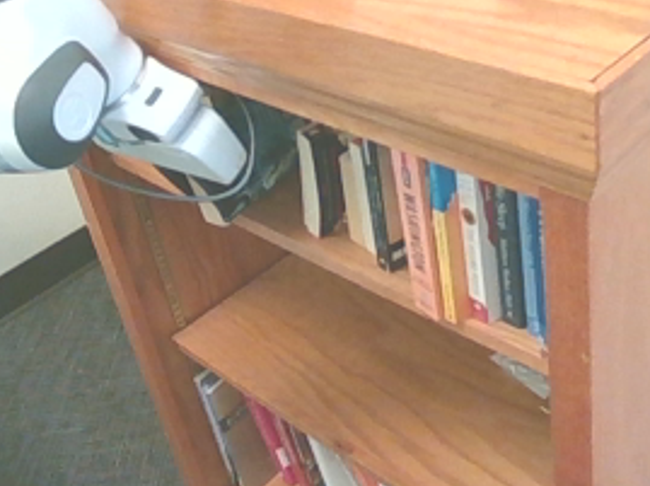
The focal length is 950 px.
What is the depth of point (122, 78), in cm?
84.6
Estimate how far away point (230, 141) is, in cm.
88.9
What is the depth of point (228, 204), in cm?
102.0
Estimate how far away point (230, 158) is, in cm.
89.2
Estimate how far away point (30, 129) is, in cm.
74.8
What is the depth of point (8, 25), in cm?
76.5
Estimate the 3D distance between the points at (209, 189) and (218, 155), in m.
0.109
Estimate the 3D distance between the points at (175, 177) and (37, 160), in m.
0.245
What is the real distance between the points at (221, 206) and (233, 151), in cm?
13.2
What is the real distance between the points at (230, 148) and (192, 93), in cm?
6.6
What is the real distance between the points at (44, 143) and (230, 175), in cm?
19.2
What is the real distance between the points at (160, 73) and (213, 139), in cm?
7.7
